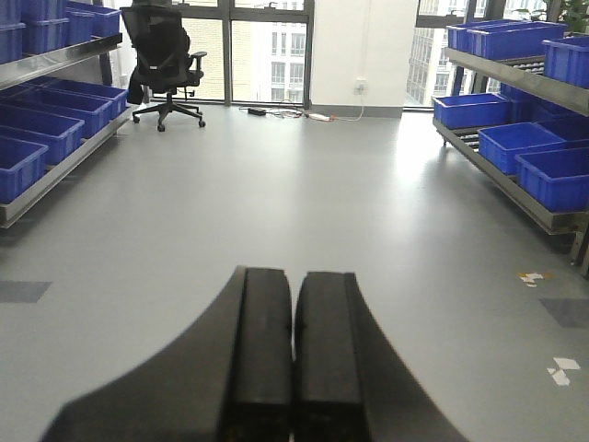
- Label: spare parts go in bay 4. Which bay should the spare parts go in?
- The spare parts should go in bay 4.
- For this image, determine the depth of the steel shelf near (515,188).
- 2.28 m
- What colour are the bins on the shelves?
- Blue.
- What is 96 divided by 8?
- 96 divided by 8 is 12.
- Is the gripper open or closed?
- Closed.
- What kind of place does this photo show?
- It shows an indoor room with a smooth grey floor, storage shelves along both sides and large windows at the back.
